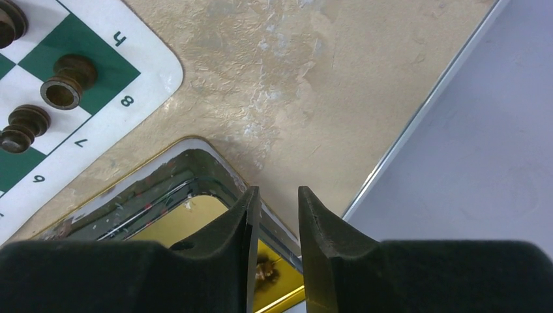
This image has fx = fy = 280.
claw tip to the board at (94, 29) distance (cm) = 11.8
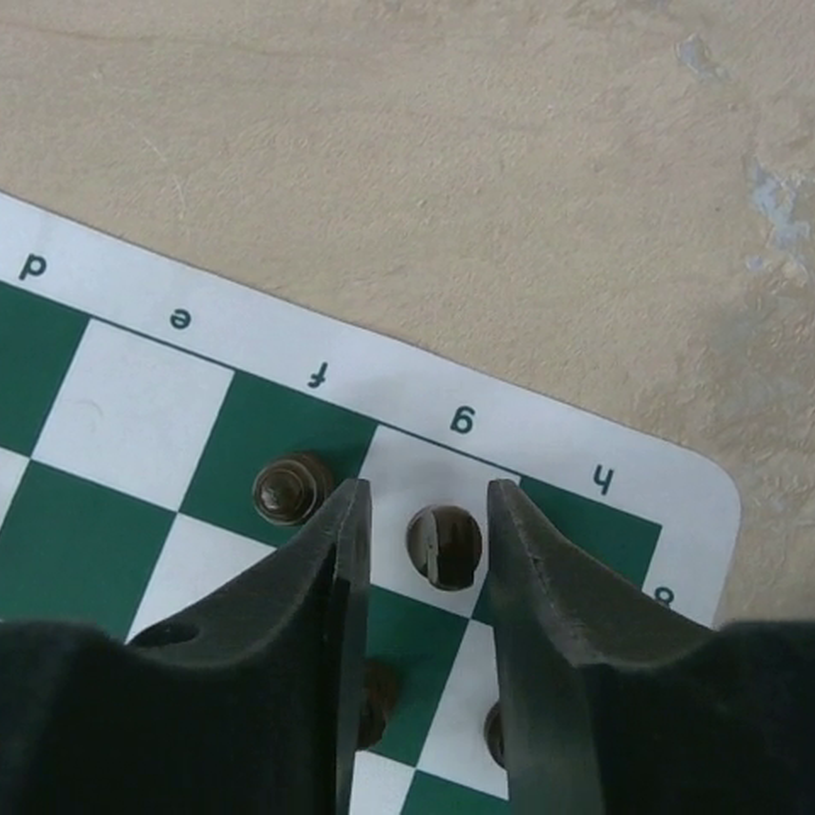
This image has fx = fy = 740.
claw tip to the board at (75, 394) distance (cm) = 9.1
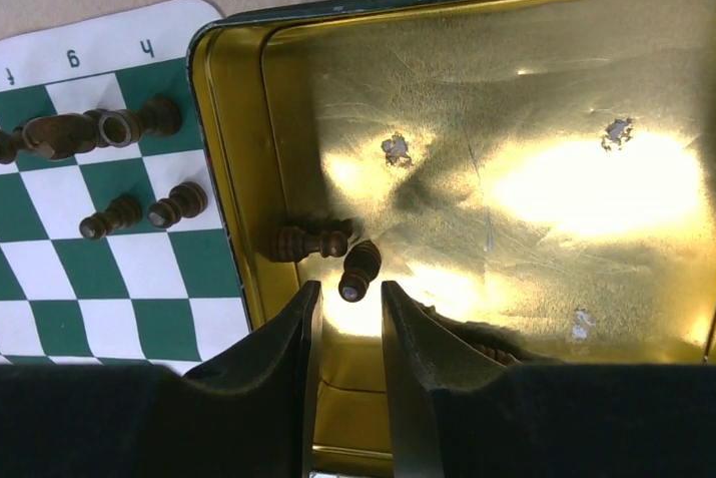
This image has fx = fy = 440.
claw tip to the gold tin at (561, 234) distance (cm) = 8.6
